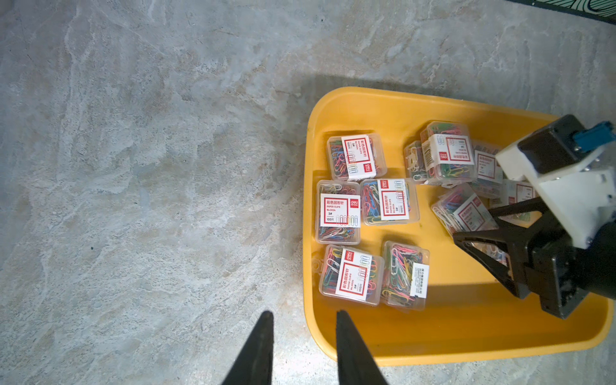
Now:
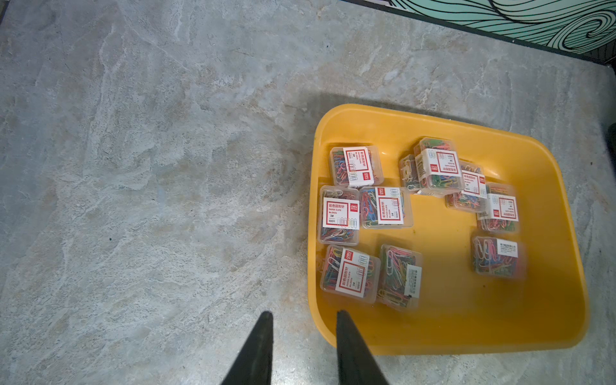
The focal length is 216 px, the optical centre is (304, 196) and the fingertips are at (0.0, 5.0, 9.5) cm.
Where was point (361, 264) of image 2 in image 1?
[363, 265]
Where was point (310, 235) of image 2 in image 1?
[305, 235]
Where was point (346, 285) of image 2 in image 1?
[347, 288]
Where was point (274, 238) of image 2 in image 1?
[269, 239]
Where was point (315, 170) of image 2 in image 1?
[310, 164]
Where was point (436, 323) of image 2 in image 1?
[444, 323]
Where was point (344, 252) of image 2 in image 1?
[344, 252]
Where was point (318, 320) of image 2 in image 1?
[315, 330]
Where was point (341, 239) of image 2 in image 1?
[341, 238]
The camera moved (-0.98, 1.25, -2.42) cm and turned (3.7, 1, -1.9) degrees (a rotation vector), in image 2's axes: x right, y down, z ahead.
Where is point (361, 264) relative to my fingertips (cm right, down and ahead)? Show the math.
In image 1: (363, 265)
Lens distortion: small
Without the rotation = (363, 265) rotated by (-3.7, -1, 1.9) degrees = (358, 282)
Disparity in y = 282 - 264 = 18 px
Pixels from centre = 282 - 196 = 86 px
Depth = (focal length * move down - pixels from centre * move ahead) / disparity = (216 * 1.25 - 86 * (-2.42)) / 18 = (270 - (-208.12)) / 18 = 478.12 / 18 = 26.6 cm
Right of the camera: about 7.1 cm
Down from the camera: about 7.9 cm
Offset = (right, down, depth) - fingertips = (7.1, 7.9, 26.6) - (0.0, 5.0, 9.5) = (7.1, 2.9, 17.1) cm
Is that point where the fingertips would close? no
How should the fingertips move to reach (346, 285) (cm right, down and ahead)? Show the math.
In image 1: (347, 288)
Lens distortion: small
Without the rotation = (347, 288) rotated by (-3.7, -1, 1.9) degrees = (341, 306)
Disparity in y = 306 - 285 = 21 px
Pixels from centre = 306 - 196 = 110 px
Depth = (focal length * move down - pixels from centre * move ahead) / disparity = (216 * 1.25 - 110 * (-2.42)) / 21 = (270 - (-266.2)) / 21 = 536.2 / 21 = 25.5 cm
Right of the camera: about 5.1 cm
Down from the camera: about 9.8 cm
Offset = (right, down, depth) - fingertips = (5.1, 9.8, 25.5) - (0.0, 5.0, 9.5) = (5.1, 4.8, 16.0) cm
Is that point where the fingertips would close? no
